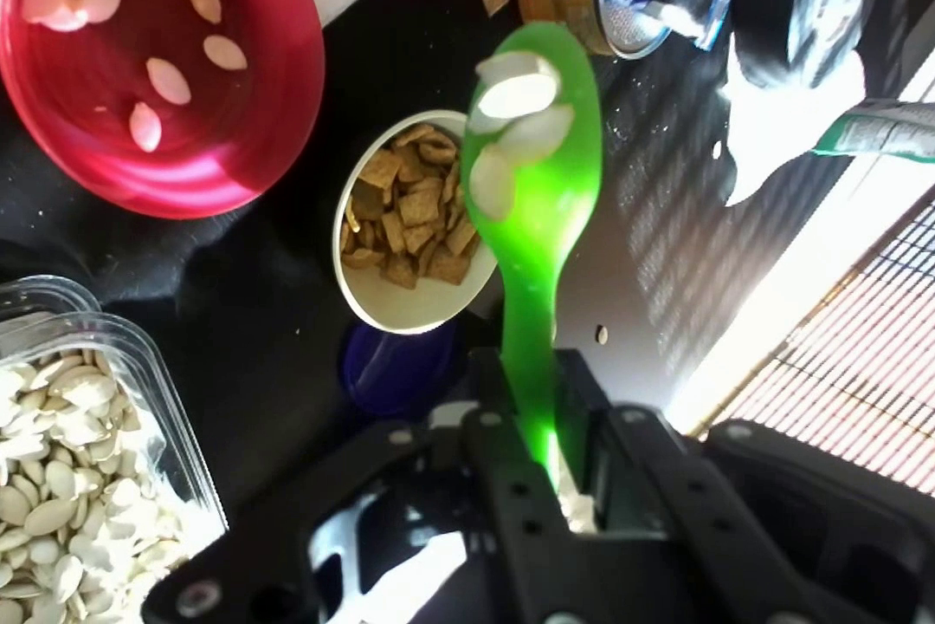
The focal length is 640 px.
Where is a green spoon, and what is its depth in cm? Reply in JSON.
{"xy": [531, 239], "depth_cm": 15.1}
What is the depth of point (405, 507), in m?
0.119
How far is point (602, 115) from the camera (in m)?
0.471
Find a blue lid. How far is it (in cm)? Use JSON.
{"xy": [393, 365], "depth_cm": 43.1}
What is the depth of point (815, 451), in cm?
11.4
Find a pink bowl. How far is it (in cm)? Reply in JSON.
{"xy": [74, 72], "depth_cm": 24.9}
